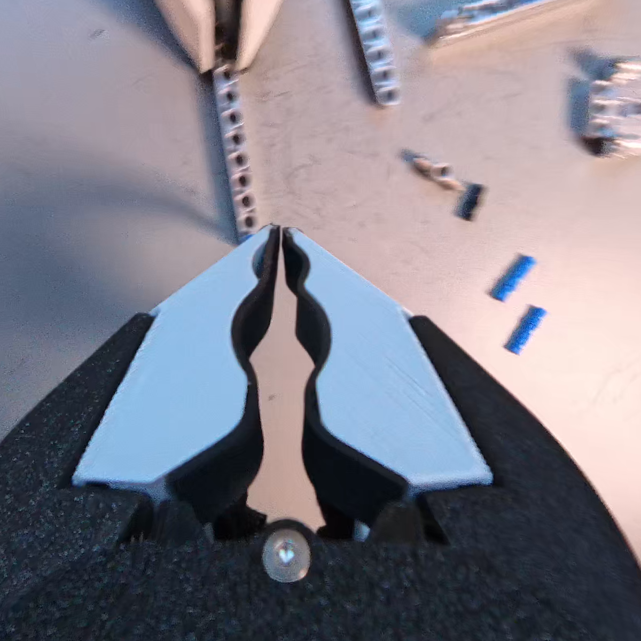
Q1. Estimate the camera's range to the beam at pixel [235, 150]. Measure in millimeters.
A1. Estimated at 164mm.

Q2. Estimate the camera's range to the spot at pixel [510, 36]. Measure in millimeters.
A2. Estimated at 182mm.

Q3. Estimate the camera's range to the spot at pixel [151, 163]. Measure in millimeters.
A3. Estimated at 162mm.

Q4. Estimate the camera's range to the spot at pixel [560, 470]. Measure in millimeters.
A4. Estimated at 72mm.

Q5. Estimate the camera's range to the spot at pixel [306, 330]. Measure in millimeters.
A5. Estimated at 106mm.

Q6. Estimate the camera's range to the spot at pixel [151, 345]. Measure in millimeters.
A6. Estimated at 86mm.

